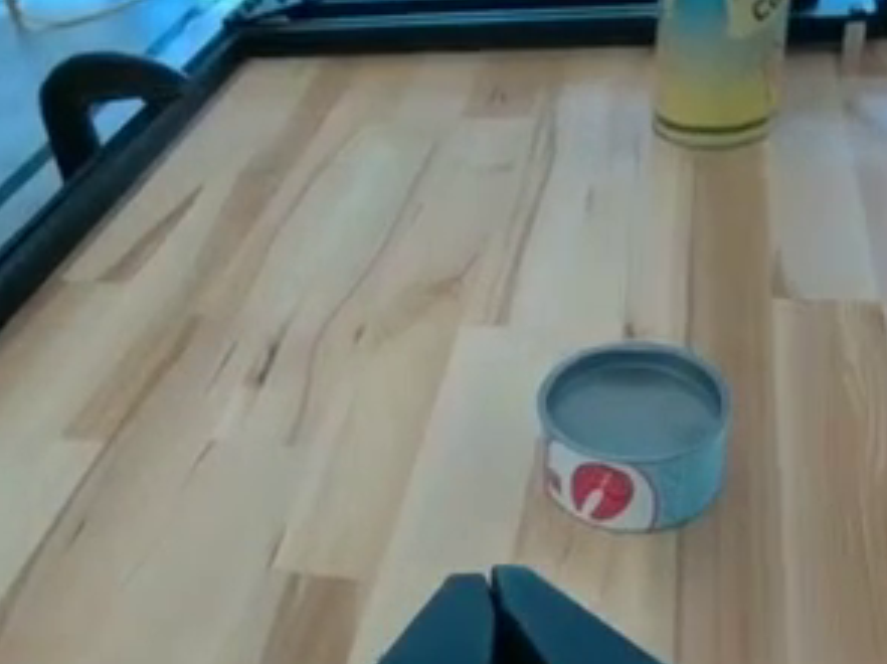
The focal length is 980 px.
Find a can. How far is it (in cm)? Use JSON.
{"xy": [635, 402], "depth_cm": 34.5}
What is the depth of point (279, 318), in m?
0.460
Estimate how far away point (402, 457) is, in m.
0.378
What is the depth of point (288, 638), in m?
0.320
